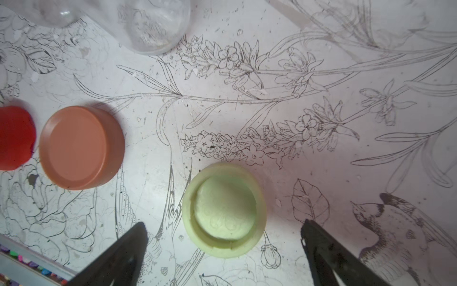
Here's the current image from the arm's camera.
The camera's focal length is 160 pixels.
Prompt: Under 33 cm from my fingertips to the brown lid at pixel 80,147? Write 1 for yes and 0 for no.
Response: 1

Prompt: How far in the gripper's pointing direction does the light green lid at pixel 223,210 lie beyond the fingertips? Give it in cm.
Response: roughly 4.8 cm

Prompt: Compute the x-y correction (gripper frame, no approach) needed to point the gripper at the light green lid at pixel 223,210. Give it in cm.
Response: 0.2 cm left and 3.8 cm down

